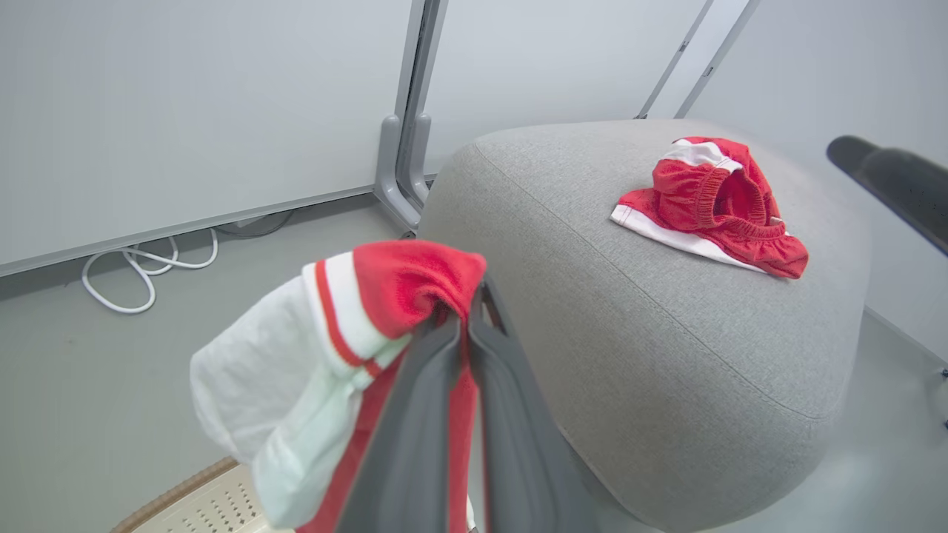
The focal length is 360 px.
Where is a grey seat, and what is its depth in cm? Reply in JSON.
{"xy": [666, 334], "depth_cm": 34.7}
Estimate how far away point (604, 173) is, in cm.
48.6
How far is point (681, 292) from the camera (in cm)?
36.0
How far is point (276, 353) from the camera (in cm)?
10.2
